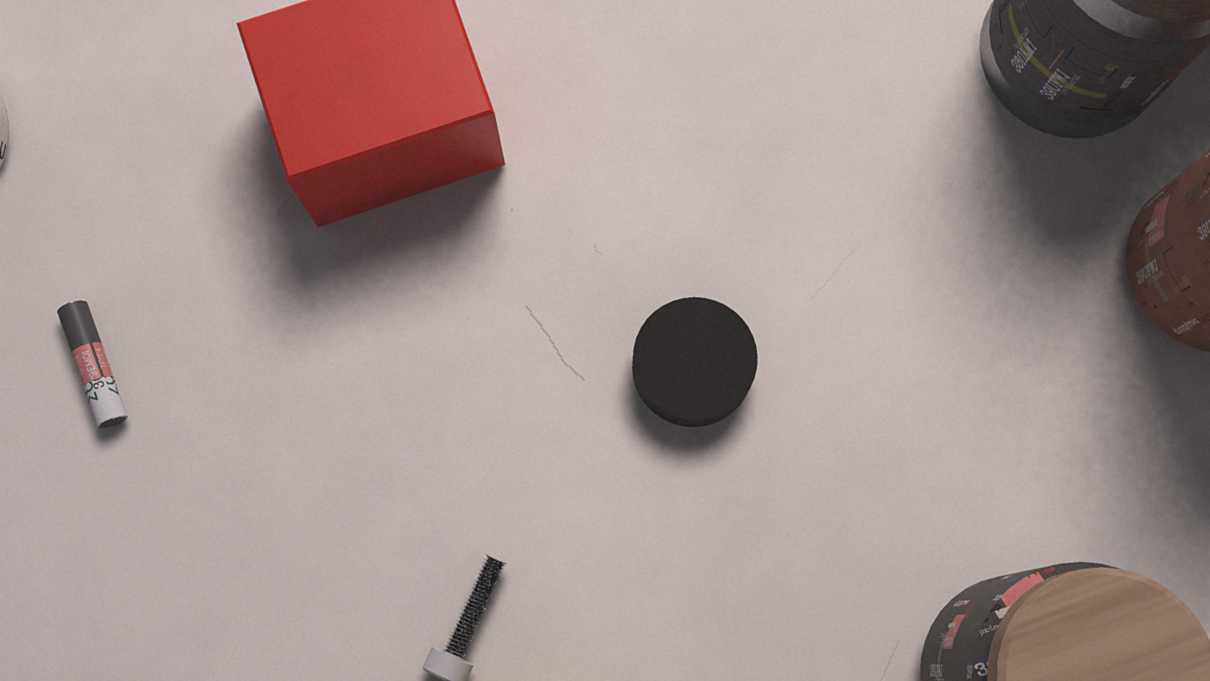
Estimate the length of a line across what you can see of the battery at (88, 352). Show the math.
Physical size ≈ 4.6 cm
Edge pixels: (70, 301), (114, 425)
Size in pixels = sqrt((114 - 70)^2 + (425 - 301)^2) = 132 px
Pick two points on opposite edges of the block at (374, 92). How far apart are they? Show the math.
Physical size ≈ 6.9 cm
Edge pixels: (270, 127), (475, 59)
Size in pixels = sqrt((475 - 270)^2 + (127 - 59)^2) = 216 px
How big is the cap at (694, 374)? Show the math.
Physical size ≈ 4.4 cm
Edge pixels: (694, 297), (694, 426)
Size in pixels = 426 - 297 = 129 px
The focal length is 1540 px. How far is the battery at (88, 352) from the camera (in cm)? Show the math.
Distance = focal length * physical size / size in pixels = 1540 * 4.6 / 132 = 53.7 cm
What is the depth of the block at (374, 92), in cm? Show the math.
Distance = focal length * physical size / size in pixels = 1540 * 6.9 / 216 = 49.2 cm
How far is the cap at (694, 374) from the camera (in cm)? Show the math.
Distance = focal length * physical size / size in pixels = 1540 * 4.4 / 129 = 52.5 cm
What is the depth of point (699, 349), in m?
0.517
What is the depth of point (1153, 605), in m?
0.419
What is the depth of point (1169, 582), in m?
0.518
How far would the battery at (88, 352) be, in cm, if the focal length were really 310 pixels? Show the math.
Distance = focal length * physical size / size in pixels = 310 * 4.6 / 132 = 10.8 cm
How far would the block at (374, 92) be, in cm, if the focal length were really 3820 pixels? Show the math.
Distance = focal length * physical size / size in pixels = 3820 * 6.9 / 216 = 122.0 cm
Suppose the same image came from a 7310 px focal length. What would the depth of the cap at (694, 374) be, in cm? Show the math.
Distance = focal length * physical size / size in pixels = 7310 * 4.4 / 129 = 249.3 cm
